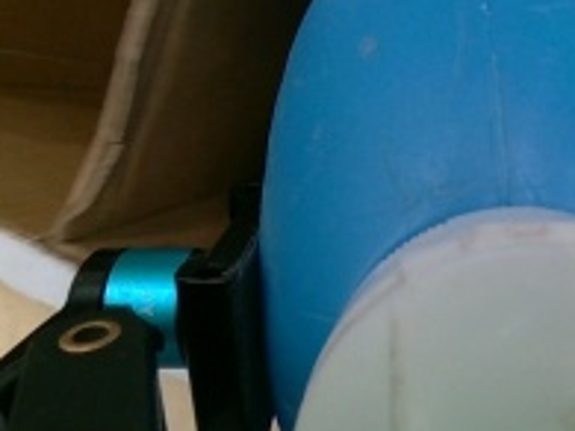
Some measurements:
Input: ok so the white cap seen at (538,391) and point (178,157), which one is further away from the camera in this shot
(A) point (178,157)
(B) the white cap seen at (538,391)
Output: A
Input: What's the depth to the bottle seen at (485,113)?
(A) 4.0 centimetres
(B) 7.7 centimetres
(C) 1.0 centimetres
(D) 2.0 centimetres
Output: B
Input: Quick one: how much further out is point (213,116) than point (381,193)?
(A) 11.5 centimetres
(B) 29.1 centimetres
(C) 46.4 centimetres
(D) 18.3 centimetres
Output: A
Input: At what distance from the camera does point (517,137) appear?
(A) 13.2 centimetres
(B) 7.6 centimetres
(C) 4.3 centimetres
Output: B
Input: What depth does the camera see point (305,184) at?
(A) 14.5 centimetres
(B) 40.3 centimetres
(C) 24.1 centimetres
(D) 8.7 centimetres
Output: D
